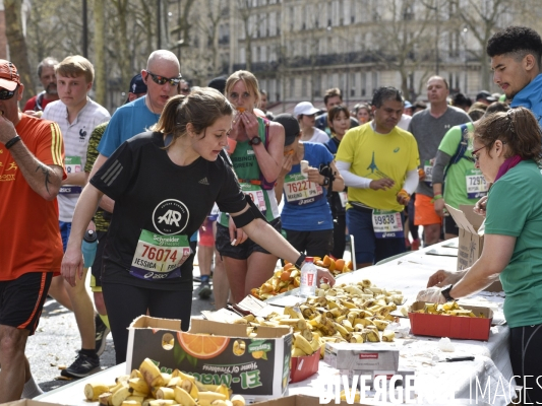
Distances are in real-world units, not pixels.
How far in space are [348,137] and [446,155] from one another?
107 cm

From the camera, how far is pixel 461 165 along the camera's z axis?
9.03m

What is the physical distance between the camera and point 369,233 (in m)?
8.56

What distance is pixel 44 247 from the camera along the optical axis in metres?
5.19

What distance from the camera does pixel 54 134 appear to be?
17.3ft

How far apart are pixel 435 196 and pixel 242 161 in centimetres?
335

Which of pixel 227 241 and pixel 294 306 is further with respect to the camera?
pixel 227 241

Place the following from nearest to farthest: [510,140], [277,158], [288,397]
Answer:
[288,397] < [510,140] < [277,158]

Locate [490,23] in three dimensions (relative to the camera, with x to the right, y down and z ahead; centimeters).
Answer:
(1467, -1198, 6307)

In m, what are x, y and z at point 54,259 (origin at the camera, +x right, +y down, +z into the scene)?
(-1.19, 0.31, 5.23)

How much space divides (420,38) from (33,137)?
66.6 meters

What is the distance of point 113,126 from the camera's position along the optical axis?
589cm

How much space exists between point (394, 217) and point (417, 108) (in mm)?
11615

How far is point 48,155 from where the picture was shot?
5.20 meters

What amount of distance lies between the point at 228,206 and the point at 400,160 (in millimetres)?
4001

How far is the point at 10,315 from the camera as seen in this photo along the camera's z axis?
5.00 m

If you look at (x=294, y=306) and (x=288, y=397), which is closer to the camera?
(x=288, y=397)

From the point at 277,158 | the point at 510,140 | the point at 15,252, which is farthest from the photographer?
the point at 277,158

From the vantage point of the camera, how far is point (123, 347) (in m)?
4.74

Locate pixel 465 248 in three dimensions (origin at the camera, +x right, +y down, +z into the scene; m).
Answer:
(1.18, 0.28, 5.76)

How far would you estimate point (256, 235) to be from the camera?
5.00 meters

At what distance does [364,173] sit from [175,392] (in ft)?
19.3

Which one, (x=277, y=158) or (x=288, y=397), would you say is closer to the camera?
(x=288, y=397)
